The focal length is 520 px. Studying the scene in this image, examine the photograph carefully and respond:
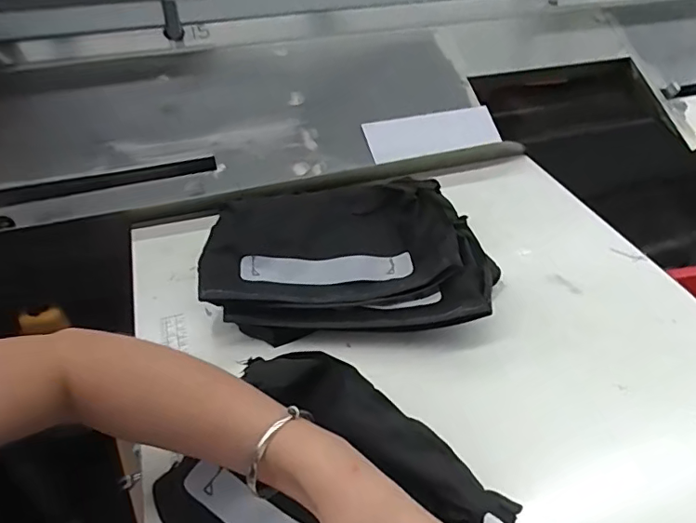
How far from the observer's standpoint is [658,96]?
98.4 cm

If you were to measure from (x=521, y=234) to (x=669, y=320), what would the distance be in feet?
0.59

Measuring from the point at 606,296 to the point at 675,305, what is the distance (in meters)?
0.06

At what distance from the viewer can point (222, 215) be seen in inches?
20.50

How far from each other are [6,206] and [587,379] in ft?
2.54

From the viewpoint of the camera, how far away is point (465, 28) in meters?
1.03

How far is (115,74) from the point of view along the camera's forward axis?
0.91 m

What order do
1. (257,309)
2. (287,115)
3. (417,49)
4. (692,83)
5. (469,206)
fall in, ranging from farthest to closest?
(417,49)
(692,83)
(287,115)
(469,206)
(257,309)

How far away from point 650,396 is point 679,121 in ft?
2.42

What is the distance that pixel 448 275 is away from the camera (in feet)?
1.54

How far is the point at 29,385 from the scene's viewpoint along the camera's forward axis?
302mm

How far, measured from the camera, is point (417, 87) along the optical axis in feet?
4.55

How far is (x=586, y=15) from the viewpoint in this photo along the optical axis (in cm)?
113.9

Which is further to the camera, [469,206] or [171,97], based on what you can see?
[171,97]

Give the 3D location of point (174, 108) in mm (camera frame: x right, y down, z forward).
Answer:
(-283, -249, 851)

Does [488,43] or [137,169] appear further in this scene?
[488,43]

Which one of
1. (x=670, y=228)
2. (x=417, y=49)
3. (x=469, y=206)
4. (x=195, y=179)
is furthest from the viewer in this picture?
(x=670, y=228)

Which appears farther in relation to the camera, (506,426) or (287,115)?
(287,115)

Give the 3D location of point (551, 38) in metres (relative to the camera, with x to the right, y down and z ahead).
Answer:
(0.453, -0.495, 1.162)

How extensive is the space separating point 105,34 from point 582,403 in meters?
0.99

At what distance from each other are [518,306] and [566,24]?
88.3cm

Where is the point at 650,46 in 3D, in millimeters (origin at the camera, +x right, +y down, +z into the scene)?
(609, -432, 1053)

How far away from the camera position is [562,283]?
0.54 meters
